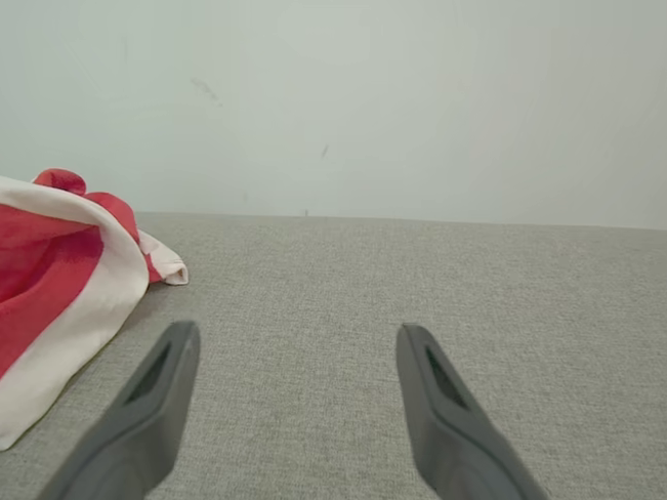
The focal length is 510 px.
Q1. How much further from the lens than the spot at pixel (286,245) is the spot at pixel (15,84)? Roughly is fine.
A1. 12 inches

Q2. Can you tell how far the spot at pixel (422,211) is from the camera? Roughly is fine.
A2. 28 inches

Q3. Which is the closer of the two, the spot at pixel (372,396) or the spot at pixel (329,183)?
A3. the spot at pixel (372,396)

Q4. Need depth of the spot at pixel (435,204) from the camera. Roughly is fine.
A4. 28 inches

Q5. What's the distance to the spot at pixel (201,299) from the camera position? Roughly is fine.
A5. 12 inches

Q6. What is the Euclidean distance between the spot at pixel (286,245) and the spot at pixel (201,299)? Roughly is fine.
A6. 4 inches

